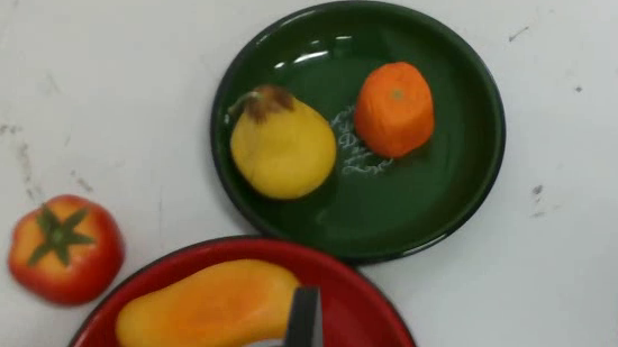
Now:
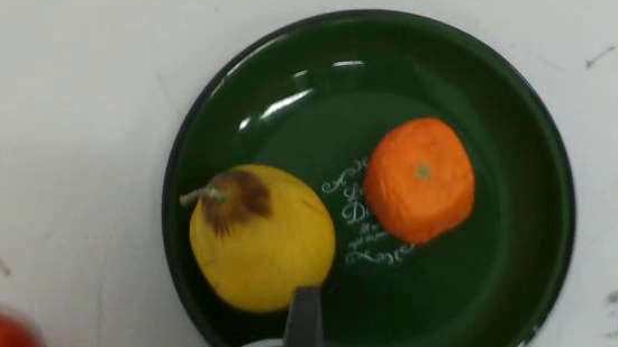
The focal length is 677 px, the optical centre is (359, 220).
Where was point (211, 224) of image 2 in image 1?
[253, 116]
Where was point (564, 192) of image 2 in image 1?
[497, 112]
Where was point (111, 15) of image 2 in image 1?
[163, 14]
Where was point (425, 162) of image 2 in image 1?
[398, 88]
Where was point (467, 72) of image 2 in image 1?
[425, 41]
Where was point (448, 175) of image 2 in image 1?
[415, 96]
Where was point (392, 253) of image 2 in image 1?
[377, 165]
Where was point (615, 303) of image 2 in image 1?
[538, 195]
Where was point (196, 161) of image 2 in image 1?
[232, 101]
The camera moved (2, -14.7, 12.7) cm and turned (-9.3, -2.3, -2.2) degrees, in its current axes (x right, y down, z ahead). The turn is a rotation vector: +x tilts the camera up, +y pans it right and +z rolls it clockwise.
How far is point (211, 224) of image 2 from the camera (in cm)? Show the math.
Same point in image 1: (253, 116)
Lens distortion: small
Corrected for the turn = (253, 116) rotated by (9.3, 2.3, 2.2) degrees = (283, -3)
Shift in y = -3 - 224 = -227 px
Pixels from centre = -3 - 220 = -223 px
Depth = (focal length × move down - pixels from centre × move ahead) / shift = (677 × (-14.7) - (-223) × 12.7) / (-227) = (-9951.9 - (-2832.1)) / (-227) = -7119.8 / (-227) = 31.4 cm
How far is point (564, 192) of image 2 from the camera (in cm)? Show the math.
Same point in image 1: (497, 112)
Lens distortion: small
Corrected for the turn = (497, 112) rotated by (9.3, 2.3, 2.2) degrees = (538, 0)
Shift in y = 0 - 192 = -192 px
Pixels from centre = 0 - 220 = -220 px
Depth = (focal length × move down - pixels from centre × move ahead) / shift = (677 × (-14.7) - (-220) × 12.7) / (-192) = (-9951.9 - (-2794)) / (-192) = -7157.9 / (-192) = 37.3 cm
